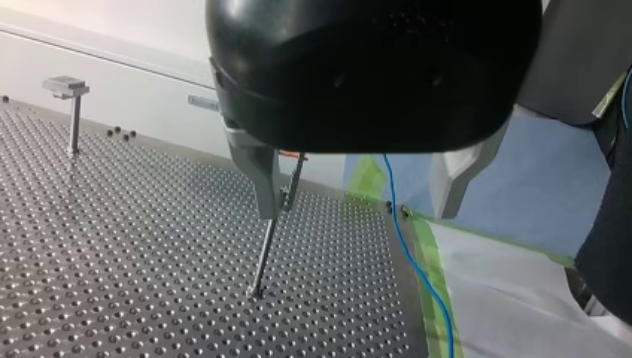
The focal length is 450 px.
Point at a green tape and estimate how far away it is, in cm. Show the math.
Position in the image: (367, 181)
Edges: (354, 173), (384, 181)
Span in the image = √((384 - 354)² + (181 - 173)²) = 31 px
Actual span ≈ 6.4 cm
Depth = focal length · actual span / span in the image = 450 · 6.4 / 31 = 92.9 cm
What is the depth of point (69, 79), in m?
0.651
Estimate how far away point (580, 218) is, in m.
1.018
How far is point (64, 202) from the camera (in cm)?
56.7
